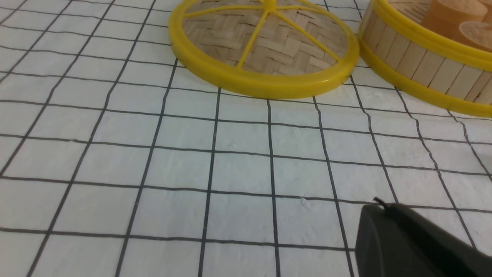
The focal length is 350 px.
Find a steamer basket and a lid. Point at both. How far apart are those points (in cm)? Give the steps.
Steamer basket: pixel (439, 69), depth ≈ 34.8 cm
Lid: pixel (272, 47), depth ≈ 35.7 cm
Difference across the image ≈ 16.8 cm
Depth difference = 35.7 - 34.8 = 0.9 cm
Distance = sqrt(difference across the image^2 + depth difference^2) = sqrt(16.8^2 + 0.9^2) = 16.8 cm
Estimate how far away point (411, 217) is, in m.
0.104
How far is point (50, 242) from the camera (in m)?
0.210
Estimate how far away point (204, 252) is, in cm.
21.8
